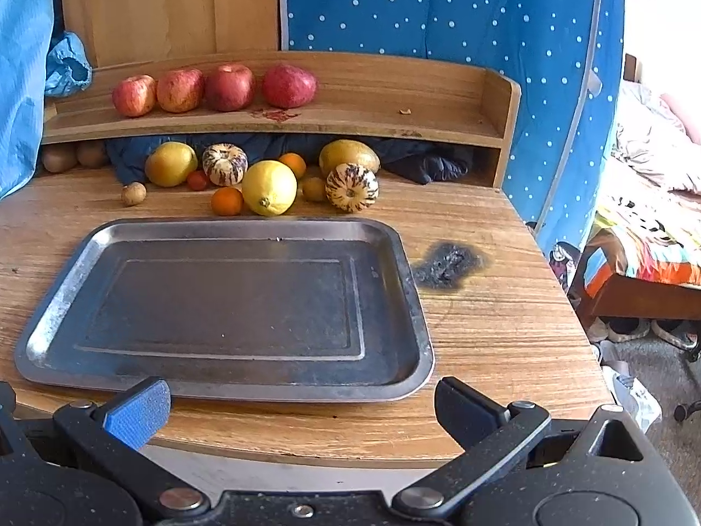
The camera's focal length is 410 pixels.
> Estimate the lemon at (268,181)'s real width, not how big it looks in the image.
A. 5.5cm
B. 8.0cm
A
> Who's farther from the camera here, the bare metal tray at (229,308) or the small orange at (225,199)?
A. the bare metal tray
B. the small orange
B
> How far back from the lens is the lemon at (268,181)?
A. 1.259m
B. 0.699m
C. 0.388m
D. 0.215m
C
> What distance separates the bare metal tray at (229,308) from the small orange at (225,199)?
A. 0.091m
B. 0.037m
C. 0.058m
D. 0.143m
D
